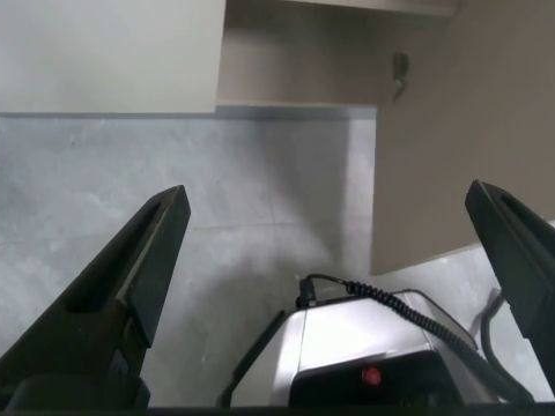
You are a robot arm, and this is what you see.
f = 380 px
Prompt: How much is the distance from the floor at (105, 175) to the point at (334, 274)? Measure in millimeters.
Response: 562 mm

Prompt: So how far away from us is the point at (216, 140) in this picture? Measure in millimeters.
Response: 919 mm

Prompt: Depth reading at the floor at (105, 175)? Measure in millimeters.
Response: 844 mm

